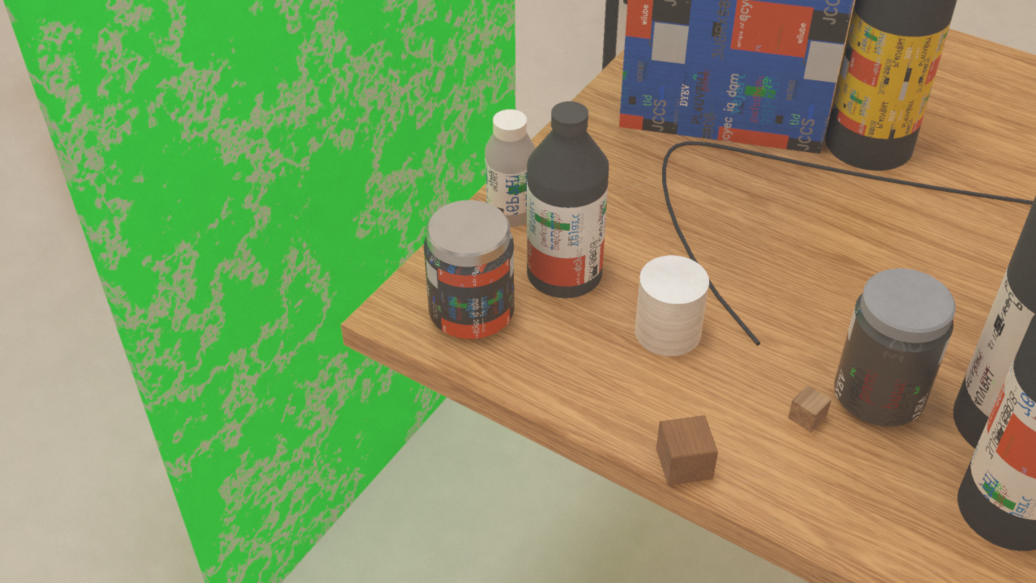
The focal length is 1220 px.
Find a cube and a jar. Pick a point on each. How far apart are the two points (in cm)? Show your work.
Cube: at (686, 450), depth ≈ 91.5 cm
Jar: at (894, 346), depth ≈ 90.8 cm
Difference across the image ≈ 17.3 cm
Depth difference = 91.5 − 90.8 = 0.7 cm
Total distance = √(difference across the image² + depth difference²) = √(17.3² + 0.7²) = 17.3 cm
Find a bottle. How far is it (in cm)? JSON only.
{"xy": [508, 165], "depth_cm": 109.3}
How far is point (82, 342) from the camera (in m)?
2.166
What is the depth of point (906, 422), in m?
0.969
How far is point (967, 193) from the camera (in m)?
1.173
